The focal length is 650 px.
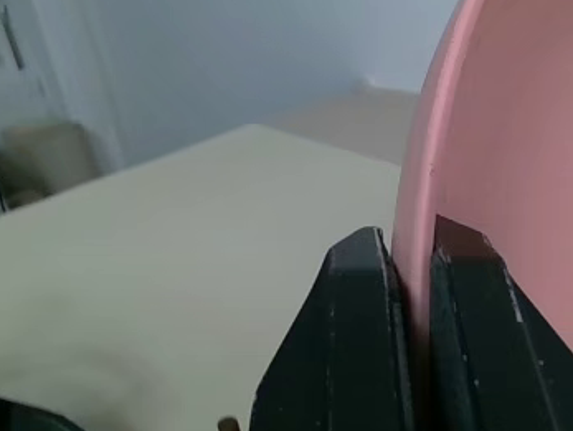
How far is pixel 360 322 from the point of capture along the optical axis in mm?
68

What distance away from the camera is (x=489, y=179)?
114mm

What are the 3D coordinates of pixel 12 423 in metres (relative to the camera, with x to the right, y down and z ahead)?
(-0.126, 0.096, 0.310)

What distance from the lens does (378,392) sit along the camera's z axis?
2.45 inches

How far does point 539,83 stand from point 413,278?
66mm

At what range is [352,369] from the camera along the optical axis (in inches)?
2.53

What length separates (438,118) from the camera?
8.1 cm

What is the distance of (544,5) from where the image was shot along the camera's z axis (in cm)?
12.0

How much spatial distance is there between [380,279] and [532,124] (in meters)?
0.066

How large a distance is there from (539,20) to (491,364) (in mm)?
82

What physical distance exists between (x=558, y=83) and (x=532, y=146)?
0.016 metres

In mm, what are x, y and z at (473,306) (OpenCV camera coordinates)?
(20, 10, 69)

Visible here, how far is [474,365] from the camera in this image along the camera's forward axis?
6.3cm

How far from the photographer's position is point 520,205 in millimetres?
119

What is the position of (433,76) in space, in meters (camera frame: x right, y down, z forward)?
(0.020, -0.019, 0.086)

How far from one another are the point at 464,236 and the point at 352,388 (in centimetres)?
2.6

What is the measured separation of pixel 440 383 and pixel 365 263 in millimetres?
16

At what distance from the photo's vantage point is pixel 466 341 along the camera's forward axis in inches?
2.57
